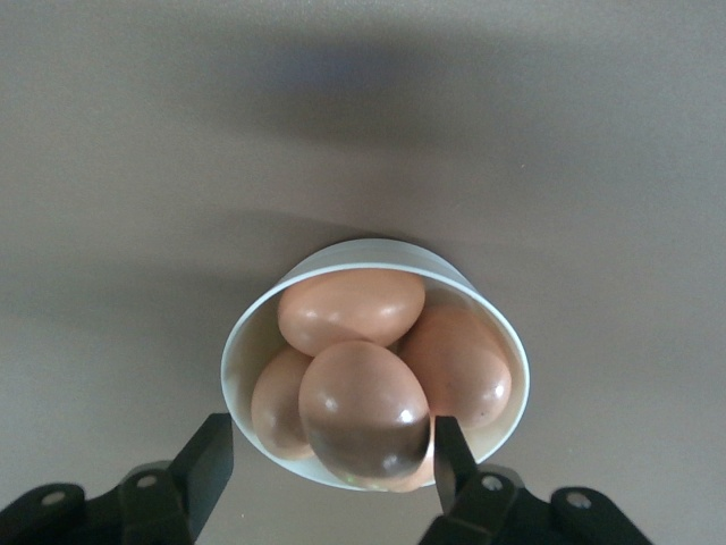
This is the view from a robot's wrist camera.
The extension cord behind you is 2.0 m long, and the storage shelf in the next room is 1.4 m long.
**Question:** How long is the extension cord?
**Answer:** 2.0 m

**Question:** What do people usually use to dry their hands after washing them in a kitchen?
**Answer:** A towel

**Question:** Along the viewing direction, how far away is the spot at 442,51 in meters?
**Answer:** Approx. 0.151 m.

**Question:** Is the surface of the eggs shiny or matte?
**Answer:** Shiny

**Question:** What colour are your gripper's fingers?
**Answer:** Black

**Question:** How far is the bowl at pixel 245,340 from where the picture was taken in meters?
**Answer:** Approx. 0.173 m.

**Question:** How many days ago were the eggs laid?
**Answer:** Can't tell from the photo

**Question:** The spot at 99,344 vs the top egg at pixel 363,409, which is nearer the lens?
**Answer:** The top egg at pixel 363,409.

